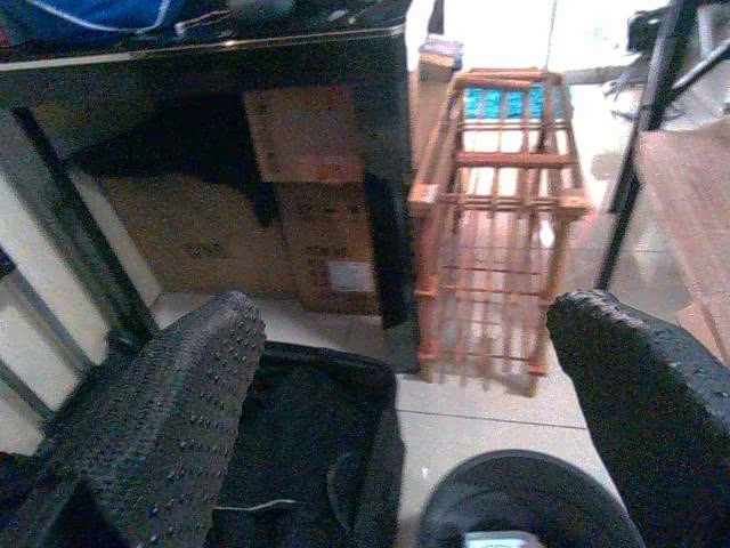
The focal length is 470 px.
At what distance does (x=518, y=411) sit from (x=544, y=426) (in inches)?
1.97

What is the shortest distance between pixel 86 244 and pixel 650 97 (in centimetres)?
93.9

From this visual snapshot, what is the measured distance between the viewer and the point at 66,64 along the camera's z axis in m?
0.60

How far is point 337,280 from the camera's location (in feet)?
3.20

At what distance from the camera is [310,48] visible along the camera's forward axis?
538 mm

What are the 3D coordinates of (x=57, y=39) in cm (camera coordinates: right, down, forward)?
(-42.5, -31.8, 62.6)

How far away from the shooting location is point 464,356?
0.94m

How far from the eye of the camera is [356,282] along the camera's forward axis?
0.97m

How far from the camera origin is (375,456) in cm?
58.6

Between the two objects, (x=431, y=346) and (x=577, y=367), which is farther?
(x=431, y=346)

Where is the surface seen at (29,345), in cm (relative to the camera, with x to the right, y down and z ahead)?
(-59.8, 12.4, 80.8)

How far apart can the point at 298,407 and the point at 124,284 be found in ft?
1.50

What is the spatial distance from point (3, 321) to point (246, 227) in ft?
1.42

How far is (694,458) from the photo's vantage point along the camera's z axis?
0.06 metres

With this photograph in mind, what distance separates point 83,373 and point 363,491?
0.66 meters

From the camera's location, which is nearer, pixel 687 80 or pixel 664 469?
pixel 664 469

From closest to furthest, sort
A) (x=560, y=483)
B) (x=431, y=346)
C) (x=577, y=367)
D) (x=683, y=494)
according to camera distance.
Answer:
(x=683, y=494) → (x=577, y=367) → (x=560, y=483) → (x=431, y=346)

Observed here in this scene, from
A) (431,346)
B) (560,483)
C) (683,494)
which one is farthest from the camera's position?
(431,346)

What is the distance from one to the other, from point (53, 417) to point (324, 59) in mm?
766

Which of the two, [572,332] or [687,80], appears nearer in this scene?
[572,332]

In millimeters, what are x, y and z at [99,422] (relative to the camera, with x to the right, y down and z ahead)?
(-36, 20, 62)

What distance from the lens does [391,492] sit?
2.154 feet

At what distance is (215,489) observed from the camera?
75mm
